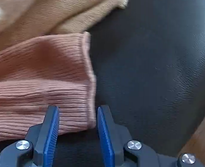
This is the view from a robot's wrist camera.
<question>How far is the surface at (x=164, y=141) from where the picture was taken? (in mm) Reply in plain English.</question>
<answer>147 millimetres.</answer>
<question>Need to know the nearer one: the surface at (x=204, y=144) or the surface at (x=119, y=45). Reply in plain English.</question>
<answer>Going with the surface at (x=119, y=45).</answer>
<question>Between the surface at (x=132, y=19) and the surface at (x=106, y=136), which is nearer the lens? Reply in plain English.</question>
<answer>The nearer one is the surface at (x=106, y=136).</answer>
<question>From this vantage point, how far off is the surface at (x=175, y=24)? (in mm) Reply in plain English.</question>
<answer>Somewhere near 199 millimetres.</answer>
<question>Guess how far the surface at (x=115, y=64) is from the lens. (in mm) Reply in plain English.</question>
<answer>189 millimetres, roughly.</answer>
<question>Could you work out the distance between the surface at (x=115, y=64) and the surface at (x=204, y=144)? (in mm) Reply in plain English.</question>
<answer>Somewhere around 576 millimetres.</answer>
